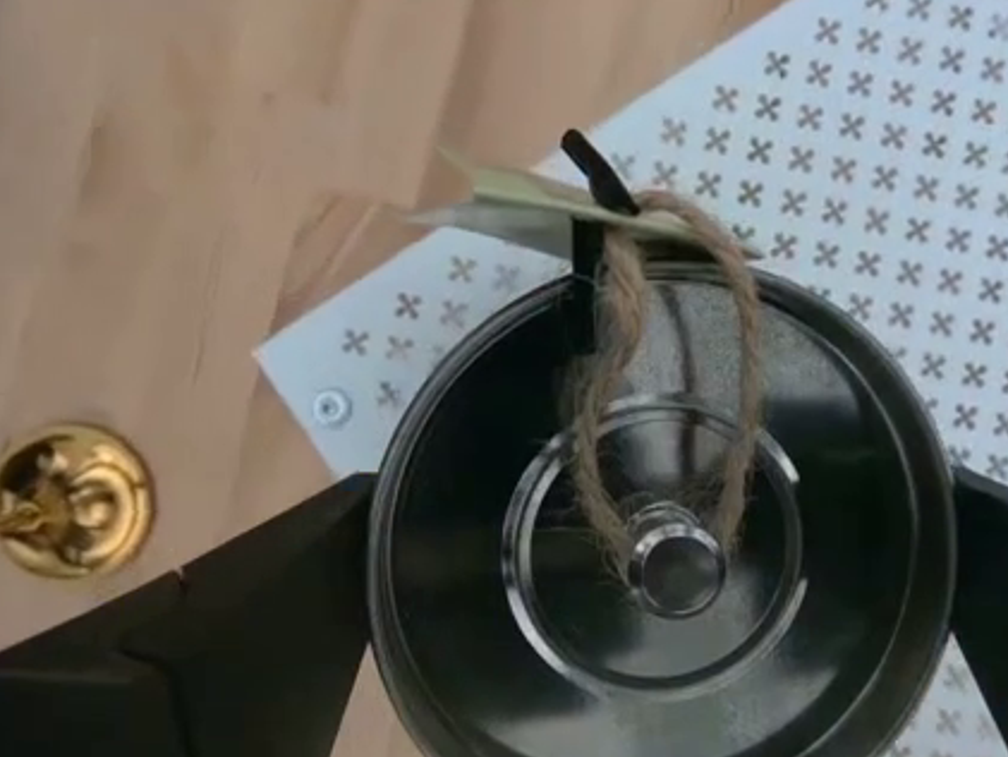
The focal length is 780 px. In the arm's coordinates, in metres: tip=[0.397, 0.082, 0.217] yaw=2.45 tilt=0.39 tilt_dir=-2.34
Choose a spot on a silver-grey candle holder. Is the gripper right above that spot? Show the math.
Silver-grey candle holder: at (659, 559)
Going straight down, the gripper lands at: (656, 502)
Gap right in the image ≈ -0.002 m
Gap up in the image ≈ -0.003 m
Image right, in the arm's axes = (cos(yaw), sin(yaw)) = (cos(2.45), sin(2.45)) = (-0.770, 0.638)
Image up, in the arm's axes = (-sin(yaw), cos(yaw)) = (-0.638, -0.770)
Move = gap right × image right + gap up × image up = -0.002 × (-0.770, 0.638) + (-0.003) × (-0.638, -0.770) = (0.003, 0.001) m
New position = tip + move = (0.397, 0.082) + (0.003, 0.001) = (0.400, 0.083) m
Length of the move = √(0.003² + 0.001²) = 0.003 m
Lined up (within 0.02 m)? 0.003 < 0.02, so yes
